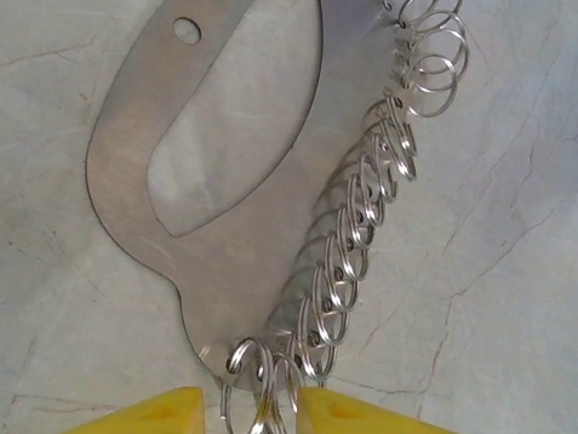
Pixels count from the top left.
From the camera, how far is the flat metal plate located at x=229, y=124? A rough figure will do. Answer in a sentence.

It's roughly 132mm from the lens.

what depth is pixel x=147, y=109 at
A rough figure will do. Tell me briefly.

Estimated at 118mm.

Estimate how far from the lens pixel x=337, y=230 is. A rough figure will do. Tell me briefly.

Approximately 140mm.

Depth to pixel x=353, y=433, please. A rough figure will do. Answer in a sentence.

I'd estimate 72mm.

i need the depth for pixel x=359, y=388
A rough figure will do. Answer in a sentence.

I'd say 135mm.

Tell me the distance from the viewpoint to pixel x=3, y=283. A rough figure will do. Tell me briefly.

Estimated at 89mm.

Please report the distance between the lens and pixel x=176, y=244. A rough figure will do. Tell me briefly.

Roughly 113mm.

